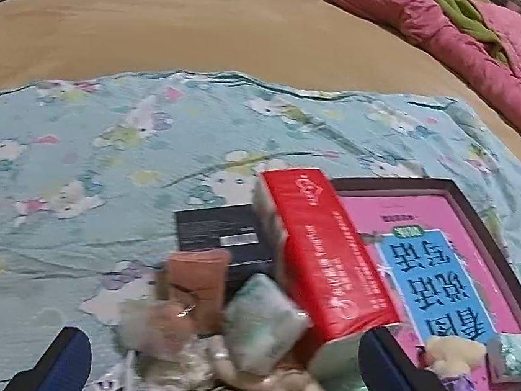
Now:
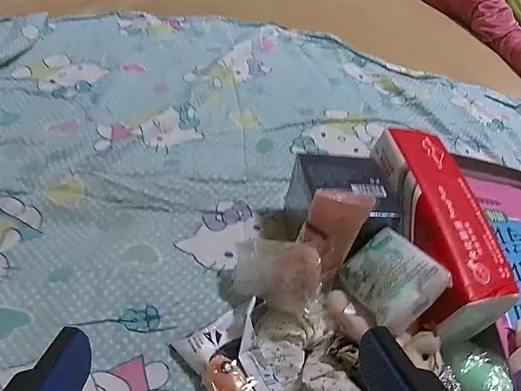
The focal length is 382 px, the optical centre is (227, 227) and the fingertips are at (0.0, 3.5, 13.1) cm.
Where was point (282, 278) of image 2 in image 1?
[151, 333]
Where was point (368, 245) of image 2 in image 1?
[239, 292]
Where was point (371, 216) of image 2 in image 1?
[238, 266]
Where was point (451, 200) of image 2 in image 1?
[320, 237]
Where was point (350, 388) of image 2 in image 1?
out of view
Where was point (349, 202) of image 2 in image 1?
[203, 260]
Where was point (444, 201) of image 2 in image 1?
[312, 240]
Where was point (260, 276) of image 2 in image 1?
[135, 333]
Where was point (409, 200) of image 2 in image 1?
[277, 244]
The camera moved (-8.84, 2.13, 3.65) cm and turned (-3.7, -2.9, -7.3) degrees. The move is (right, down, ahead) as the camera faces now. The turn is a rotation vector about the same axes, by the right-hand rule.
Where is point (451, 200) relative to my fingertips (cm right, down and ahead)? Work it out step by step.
Same point in image 1: (320, 237)
Lens distortion: too large to triangulate
Depth by eye: about 27.0 cm
Right of the camera: about 18.1 cm
Down from the camera: about -2.2 cm
From the fingertips = (right, down, depth) - fingertips = (18.1, -2.2, 27.0) - (0.0, 3.5, 13.1) = (18.1, -5.7, 13.9) cm
If I closed now, would that point be between the fingertips? no
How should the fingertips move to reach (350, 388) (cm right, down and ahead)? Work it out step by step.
Same point in image 1: out of view, so can't triangulate
Depth by eye: about 22.4 cm
Right of the camera: about 8.0 cm
Down from the camera: about 10.5 cm
From the fingertips = (right, down, depth) - fingertips = (8.0, 10.5, 22.4) - (0.0, 3.5, 13.1) = (8.0, 7.0, 9.3) cm
If I closed now, would that point be between the fingertips? no
